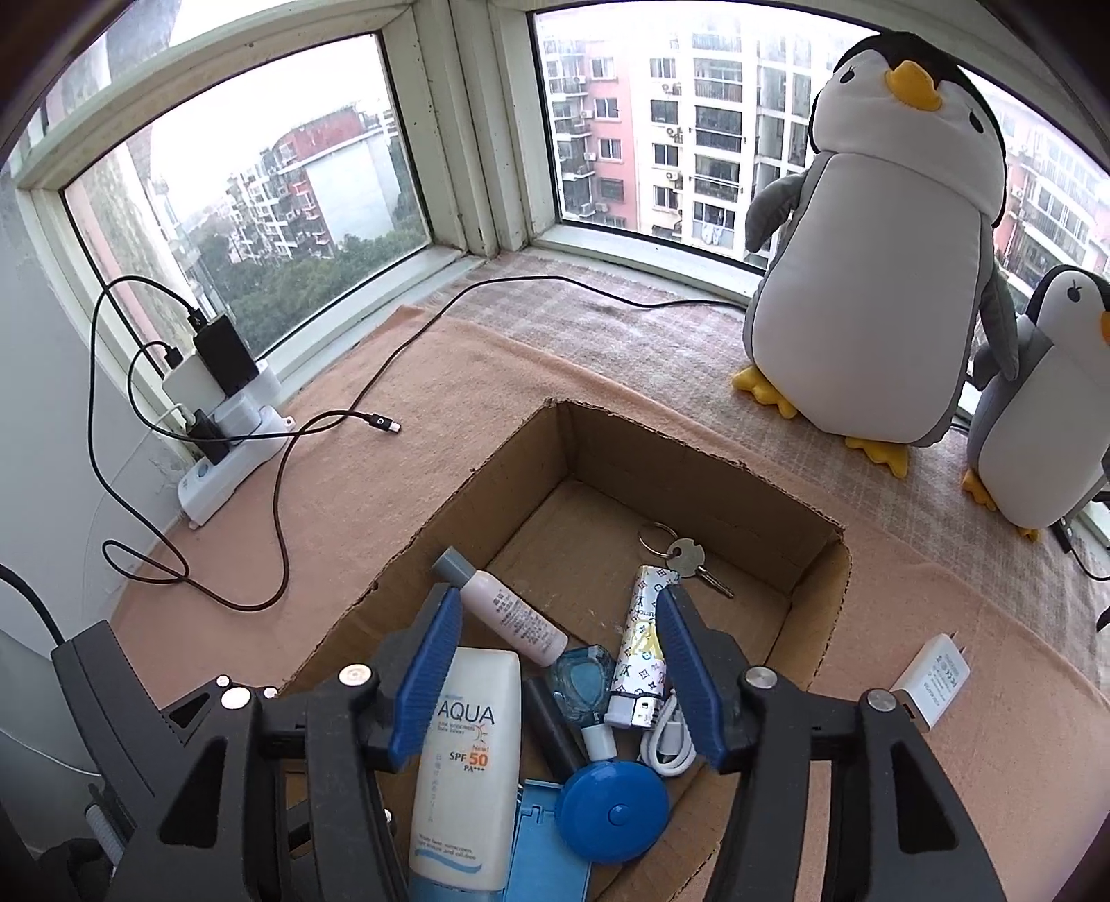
Operator: If the picture were reflected across its vertical centre line, is the patterned lighter then to the left or right of the white sunscreen tube?
Robot: left
Operator: From the camera's view, does putting your hand on the left side of the white sunscreen tube and pushing move the white sunscreen tube toward the patterned lighter?
Robot: yes
